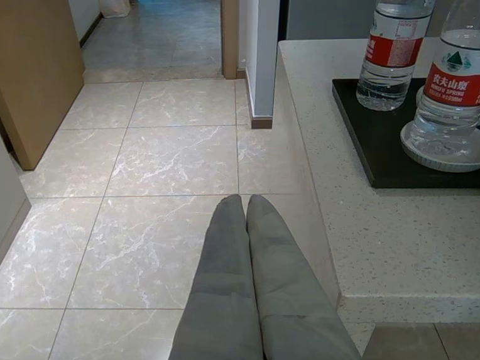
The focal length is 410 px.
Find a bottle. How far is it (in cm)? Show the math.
Location: (397, 39)
Edges: (368, 43), (416, 59)
Apparent span = sqrt((416 - 368)^2 + (59 - 43)^2) = 51 px
Real span: about 6.2 cm
Distance = focal length * real span / apparent span = 410 * 6.2 / 51 = 49.8 cm
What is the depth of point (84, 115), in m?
2.54
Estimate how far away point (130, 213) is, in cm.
179.6
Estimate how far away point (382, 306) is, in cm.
35.1
